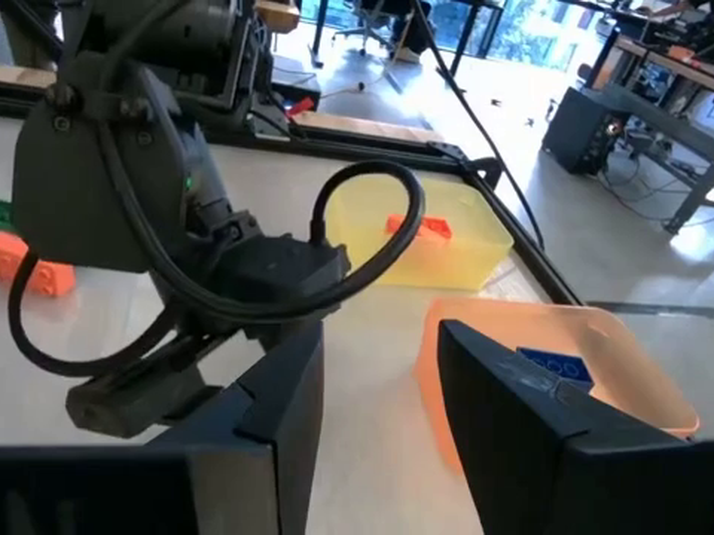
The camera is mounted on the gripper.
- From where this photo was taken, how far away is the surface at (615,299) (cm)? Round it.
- 220 cm
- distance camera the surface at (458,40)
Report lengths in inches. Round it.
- 171 in
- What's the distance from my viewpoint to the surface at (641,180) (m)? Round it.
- 3.30 m
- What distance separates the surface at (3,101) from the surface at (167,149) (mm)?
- 584 mm
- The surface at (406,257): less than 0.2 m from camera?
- no
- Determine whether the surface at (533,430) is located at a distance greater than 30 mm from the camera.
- yes
